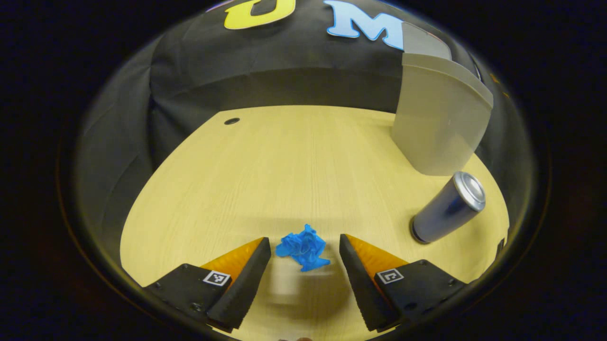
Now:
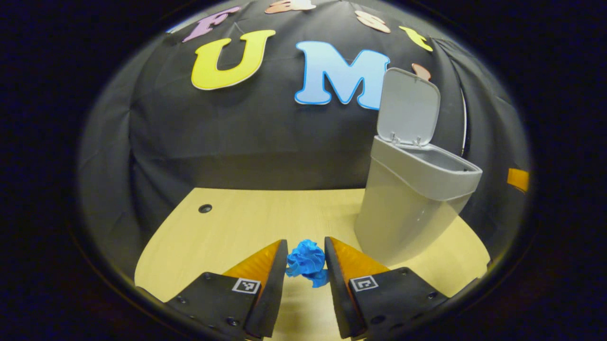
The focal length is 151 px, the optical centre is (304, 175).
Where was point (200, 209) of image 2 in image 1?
[225, 122]
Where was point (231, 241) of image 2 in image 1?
[264, 139]
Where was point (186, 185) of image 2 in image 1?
[208, 111]
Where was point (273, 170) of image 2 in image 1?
[305, 88]
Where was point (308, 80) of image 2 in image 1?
[338, 21]
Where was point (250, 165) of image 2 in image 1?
[282, 83]
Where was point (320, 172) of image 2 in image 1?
[351, 90]
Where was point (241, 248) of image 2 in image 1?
[275, 143]
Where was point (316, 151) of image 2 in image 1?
[347, 71]
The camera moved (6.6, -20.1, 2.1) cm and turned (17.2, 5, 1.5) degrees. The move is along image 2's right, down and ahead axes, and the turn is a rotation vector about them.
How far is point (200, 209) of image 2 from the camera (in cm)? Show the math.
Same point in image 1: (225, 122)
Lens distortion: too large to triangulate
Depth ≈ 46.2 cm
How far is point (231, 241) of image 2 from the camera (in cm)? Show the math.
Same point in image 1: (264, 139)
Lens distortion: too large to triangulate
Depth ≈ 35.4 cm
